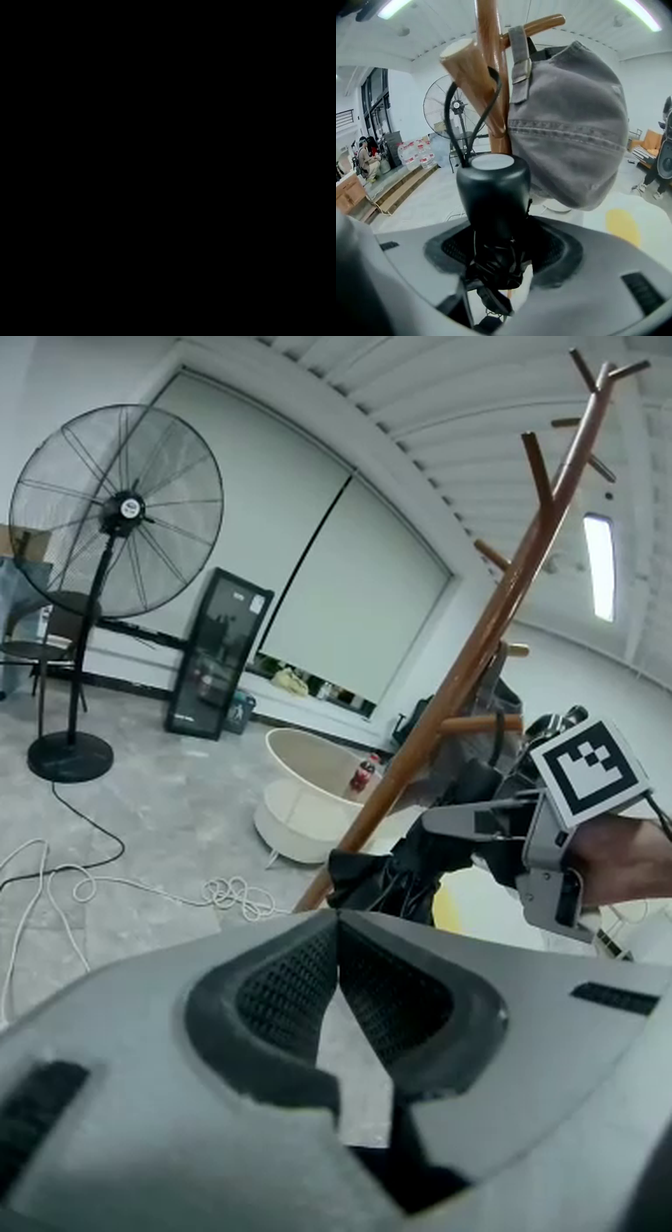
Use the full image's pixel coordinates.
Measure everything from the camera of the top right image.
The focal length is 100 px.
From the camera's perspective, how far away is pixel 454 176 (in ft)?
5.425

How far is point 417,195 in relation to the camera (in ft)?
4.051

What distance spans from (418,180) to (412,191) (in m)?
0.243

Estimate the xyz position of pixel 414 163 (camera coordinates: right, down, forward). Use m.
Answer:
(-1.923, -0.085, 1.680)

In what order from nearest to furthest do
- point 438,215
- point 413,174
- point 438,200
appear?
point 438,215 < point 438,200 < point 413,174

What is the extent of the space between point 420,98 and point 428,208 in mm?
2711

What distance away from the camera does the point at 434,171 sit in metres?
1.911

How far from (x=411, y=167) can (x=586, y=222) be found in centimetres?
278.1

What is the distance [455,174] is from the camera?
171.5 centimetres

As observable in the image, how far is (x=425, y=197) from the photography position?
1185 mm

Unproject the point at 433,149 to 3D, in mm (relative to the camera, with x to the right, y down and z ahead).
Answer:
(-1530, -388, 1847)

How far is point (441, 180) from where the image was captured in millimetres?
1586

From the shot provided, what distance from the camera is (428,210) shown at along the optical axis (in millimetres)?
978

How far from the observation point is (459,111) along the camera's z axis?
1002 millimetres

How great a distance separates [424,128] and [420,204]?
85.09 inches

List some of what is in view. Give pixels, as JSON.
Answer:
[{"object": "black folding umbrella", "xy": [492, 190]}, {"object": "grey denim cap", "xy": [572, 125]}]

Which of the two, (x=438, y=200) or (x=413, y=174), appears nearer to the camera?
(x=438, y=200)

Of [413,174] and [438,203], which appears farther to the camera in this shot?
[413,174]
